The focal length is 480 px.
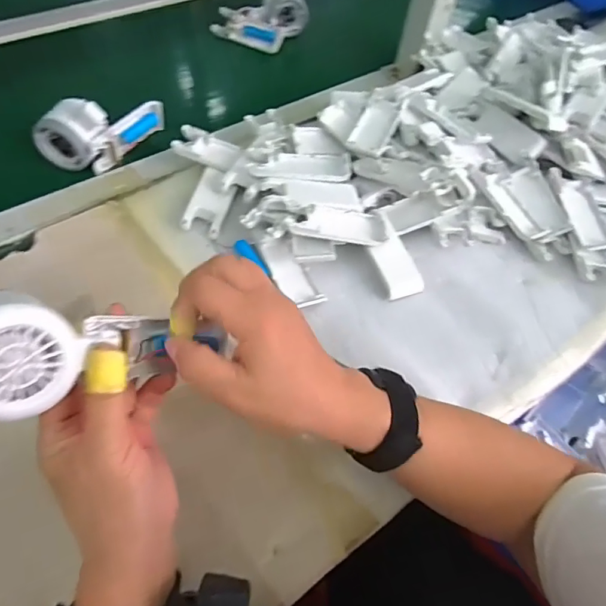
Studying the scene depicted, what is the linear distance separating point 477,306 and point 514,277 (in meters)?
0.064

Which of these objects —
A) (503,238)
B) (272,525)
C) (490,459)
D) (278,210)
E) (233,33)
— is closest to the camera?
(490,459)

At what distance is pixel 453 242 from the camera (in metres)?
0.495

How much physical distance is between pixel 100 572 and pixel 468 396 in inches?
12.41

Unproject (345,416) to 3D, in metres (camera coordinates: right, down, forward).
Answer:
(0.025, 0.068, 0.286)

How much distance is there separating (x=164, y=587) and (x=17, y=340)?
0.158m

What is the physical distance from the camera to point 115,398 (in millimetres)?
260

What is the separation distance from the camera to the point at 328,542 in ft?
1.170

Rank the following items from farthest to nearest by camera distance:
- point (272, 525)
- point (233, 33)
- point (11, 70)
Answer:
1. point (11, 70)
2. point (233, 33)
3. point (272, 525)

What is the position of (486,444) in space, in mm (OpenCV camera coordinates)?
(123, 95, 319)

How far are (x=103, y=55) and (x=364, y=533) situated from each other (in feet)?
2.782

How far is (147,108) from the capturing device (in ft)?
1.768

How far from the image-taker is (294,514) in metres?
0.367

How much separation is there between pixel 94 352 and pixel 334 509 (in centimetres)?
22.0

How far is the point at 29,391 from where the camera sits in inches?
9.20

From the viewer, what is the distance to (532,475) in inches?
12.44

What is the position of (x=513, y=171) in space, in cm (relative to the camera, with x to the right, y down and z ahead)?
(23.9, -14.9, 54.4)

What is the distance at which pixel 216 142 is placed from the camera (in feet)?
1.710

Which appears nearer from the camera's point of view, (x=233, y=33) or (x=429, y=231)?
(x=429, y=231)

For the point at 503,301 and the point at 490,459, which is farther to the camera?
the point at 503,301

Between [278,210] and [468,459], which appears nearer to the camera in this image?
[468,459]

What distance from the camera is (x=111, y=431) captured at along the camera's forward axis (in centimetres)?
25.6

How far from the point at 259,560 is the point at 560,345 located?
0.334m
